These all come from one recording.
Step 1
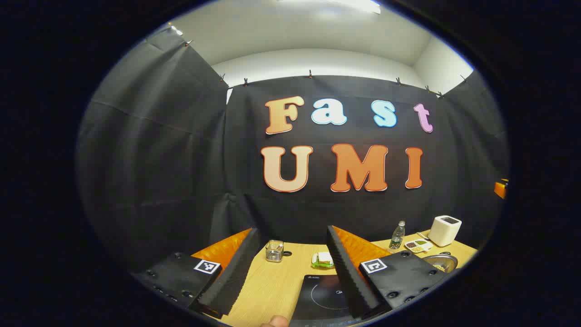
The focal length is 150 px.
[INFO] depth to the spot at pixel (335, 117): 83.4 centimeters
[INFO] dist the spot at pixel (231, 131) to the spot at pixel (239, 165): 27.2 centimeters
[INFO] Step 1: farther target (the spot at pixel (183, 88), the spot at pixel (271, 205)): the spot at pixel (271, 205)
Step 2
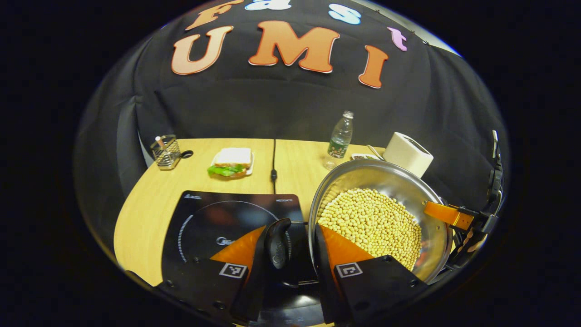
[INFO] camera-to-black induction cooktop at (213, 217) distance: 23.2 centimeters
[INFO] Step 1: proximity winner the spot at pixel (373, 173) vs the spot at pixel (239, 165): the spot at pixel (373, 173)
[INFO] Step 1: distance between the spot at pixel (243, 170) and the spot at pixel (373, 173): 80.2 centimeters
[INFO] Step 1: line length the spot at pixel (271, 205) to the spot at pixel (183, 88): 91.6 centimeters
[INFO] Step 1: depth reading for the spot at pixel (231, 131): 88.3 centimeters
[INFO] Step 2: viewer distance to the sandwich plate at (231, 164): 37.8 centimeters
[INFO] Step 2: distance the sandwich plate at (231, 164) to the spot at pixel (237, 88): 39.0 centimeters
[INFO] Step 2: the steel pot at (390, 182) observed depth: 22.2 centimeters
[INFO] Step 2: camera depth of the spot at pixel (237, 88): 49.9 centimeters
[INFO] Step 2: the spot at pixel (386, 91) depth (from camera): 56.0 centimeters
